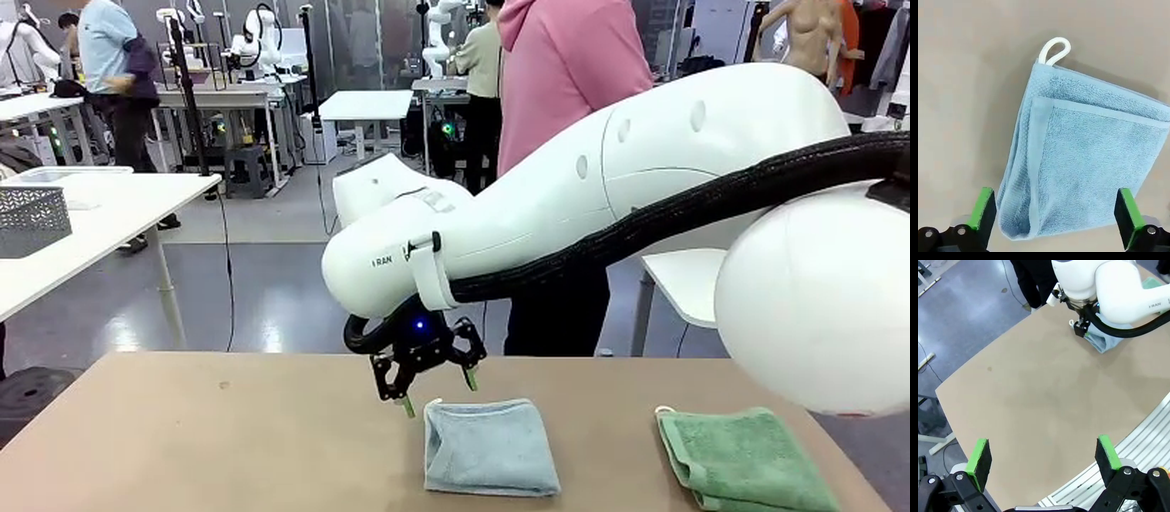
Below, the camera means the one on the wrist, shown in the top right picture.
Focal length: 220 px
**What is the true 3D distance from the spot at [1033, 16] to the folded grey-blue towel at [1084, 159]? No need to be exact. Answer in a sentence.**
As the crow flies, the spot at [1033, 16] to the folded grey-blue towel at [1084, 159] is 14 centimetres.

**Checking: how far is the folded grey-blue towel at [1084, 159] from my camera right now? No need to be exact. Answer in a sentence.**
In camera coordinates, the folded grey-blue towel at [1084, 159] has a depth of 21 centimetres.

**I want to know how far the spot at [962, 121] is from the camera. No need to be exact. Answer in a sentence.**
By my estimate, the spot at [962, 121] is 19 centimetres from the camera.

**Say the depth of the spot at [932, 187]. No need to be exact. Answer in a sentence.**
From the lens, the spot at [932, 187] is about 21 centimetres away.

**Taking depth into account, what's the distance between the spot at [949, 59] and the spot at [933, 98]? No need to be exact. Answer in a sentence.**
The spot at [949, 59] and the spot at [933, 98] are 4 centimetres apart.

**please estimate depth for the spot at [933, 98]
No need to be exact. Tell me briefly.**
The spot at [933, 98] is at a depth of 18 centimetres.

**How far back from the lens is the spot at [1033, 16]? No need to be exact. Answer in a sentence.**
From where the picture was taken, the spot at [1033, 16] is about 17 centimetres away.

